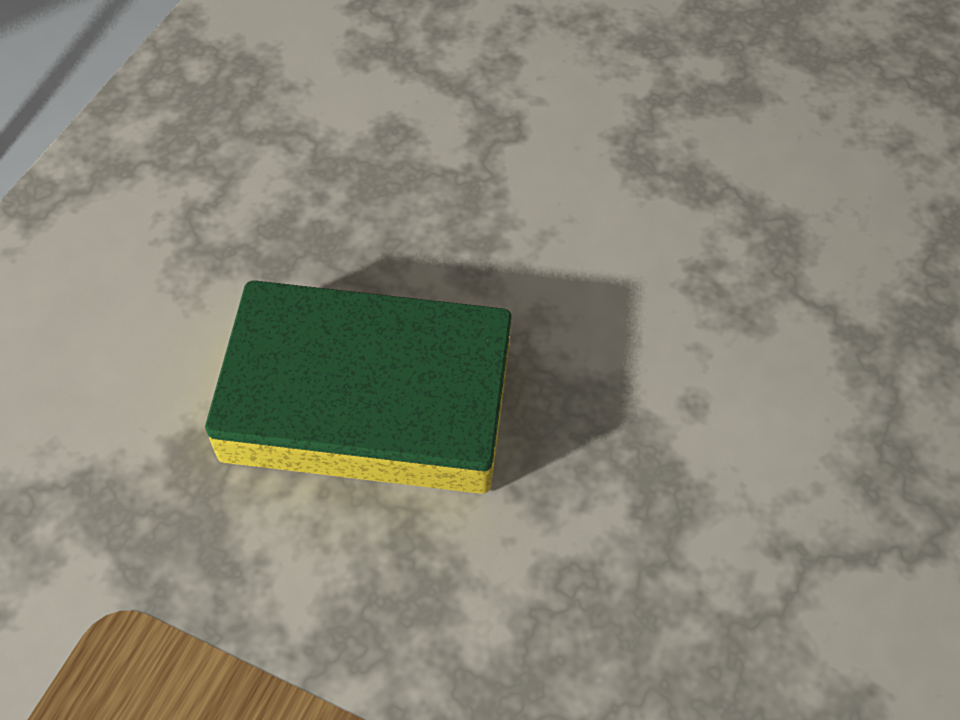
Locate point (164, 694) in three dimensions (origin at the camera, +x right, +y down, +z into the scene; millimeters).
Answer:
(-101, 107, 362)

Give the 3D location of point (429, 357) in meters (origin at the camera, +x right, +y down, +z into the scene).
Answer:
(-0.018, -0.001, 0.400)

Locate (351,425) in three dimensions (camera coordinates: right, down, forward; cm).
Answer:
(-4.4, 2.2, 38.5)

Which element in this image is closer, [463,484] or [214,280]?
[463,484]

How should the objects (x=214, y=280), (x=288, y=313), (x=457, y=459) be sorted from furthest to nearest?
(x=214, y=280) → (x=288, y=313) → (x=457, y=459)

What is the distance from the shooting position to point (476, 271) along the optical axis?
45.1 centimetres

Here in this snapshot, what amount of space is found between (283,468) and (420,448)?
0.05 meters

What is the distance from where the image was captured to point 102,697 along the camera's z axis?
361 millimetres

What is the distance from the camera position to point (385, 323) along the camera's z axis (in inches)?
16.02

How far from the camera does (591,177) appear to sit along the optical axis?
0.48m

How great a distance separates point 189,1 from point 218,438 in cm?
24.5

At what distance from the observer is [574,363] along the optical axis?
42.9cm

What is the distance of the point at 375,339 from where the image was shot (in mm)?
403

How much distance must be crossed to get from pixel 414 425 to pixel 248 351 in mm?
66

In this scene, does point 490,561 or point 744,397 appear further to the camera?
point 744,397

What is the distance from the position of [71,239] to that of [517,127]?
0.19 metres

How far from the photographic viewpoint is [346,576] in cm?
38.4

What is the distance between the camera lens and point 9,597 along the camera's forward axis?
378mm

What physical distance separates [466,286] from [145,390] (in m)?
0.13

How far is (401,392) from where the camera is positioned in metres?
0.39

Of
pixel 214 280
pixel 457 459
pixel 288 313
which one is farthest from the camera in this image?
pixel 214 280
